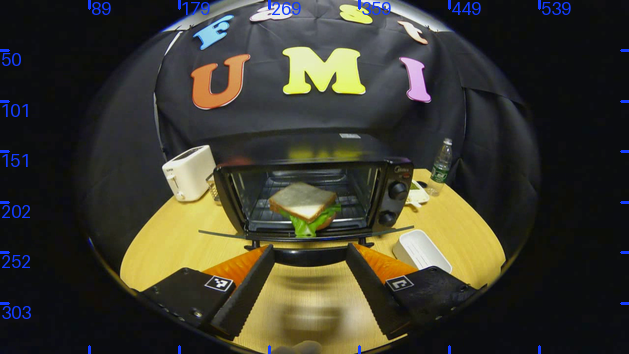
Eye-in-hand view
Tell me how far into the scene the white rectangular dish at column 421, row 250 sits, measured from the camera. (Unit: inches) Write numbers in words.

nine inches

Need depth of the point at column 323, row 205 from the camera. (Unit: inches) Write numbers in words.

eleven inches

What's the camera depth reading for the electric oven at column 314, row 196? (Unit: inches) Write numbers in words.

twelve inches

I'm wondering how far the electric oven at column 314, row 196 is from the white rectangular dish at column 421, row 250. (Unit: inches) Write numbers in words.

ten inches

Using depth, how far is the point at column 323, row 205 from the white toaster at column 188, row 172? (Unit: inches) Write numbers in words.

seventeen inches

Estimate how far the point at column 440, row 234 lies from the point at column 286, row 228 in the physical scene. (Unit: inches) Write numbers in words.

fourteen inches

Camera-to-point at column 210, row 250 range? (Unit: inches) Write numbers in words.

ten inches

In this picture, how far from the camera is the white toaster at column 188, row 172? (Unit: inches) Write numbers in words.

fifteen inches

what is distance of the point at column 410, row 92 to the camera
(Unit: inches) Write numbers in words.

nineteen inches

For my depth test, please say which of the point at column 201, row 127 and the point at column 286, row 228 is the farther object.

the point at column 201, row 127

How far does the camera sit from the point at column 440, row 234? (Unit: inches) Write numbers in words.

ten inches

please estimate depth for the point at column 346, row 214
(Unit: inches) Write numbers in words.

twelve inches

